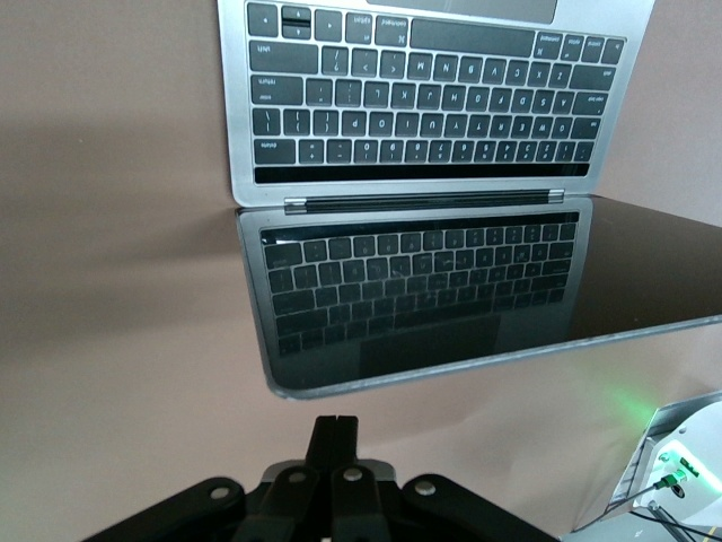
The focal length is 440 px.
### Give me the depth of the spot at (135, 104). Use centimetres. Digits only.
25.0

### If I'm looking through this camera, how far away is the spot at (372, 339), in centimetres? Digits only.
13.8

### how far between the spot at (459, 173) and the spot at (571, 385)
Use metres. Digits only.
0.331

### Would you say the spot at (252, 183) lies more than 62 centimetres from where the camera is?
nope

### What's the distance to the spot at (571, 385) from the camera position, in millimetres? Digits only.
519

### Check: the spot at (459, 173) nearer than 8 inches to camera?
nope

